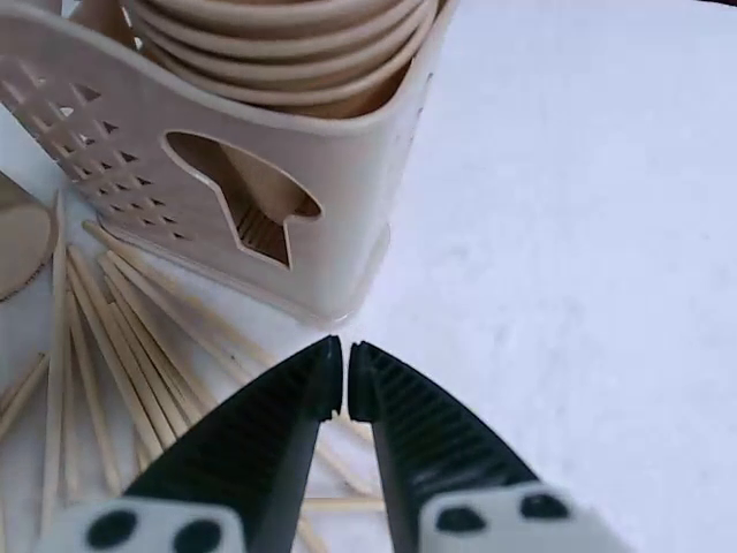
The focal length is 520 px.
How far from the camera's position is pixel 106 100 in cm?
13.8

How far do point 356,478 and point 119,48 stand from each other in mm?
187

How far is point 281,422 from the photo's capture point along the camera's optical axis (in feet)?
0.334

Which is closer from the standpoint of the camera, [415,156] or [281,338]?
[281,338]

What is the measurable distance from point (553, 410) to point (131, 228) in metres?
0.217

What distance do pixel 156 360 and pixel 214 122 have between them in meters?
0.153

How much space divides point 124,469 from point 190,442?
15.9 centimetres

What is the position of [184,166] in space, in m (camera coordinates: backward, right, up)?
(-0.159, -0.059, 0.034)

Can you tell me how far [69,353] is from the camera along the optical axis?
9.41 inches

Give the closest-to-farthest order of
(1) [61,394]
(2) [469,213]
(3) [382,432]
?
(3) [382,432]
(1) [61,394]
(2) [469,213]

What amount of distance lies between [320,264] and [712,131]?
0.886 feet

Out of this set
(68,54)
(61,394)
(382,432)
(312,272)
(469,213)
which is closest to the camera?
(382,432)

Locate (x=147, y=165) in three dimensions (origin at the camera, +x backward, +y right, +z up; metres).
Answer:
(-0.168, -0.074, 0.036)

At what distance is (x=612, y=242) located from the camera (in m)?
0.284

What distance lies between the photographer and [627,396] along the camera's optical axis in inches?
10.04

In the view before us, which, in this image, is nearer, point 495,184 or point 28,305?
point 28,305

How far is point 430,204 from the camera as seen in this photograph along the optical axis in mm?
283

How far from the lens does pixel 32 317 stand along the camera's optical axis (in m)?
0.244

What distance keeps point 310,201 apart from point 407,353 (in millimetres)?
119

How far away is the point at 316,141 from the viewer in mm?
116

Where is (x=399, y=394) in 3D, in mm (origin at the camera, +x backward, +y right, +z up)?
(-114, 4, -26)

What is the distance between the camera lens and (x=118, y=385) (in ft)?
0.771

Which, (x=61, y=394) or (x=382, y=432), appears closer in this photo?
(x=382, y=432)
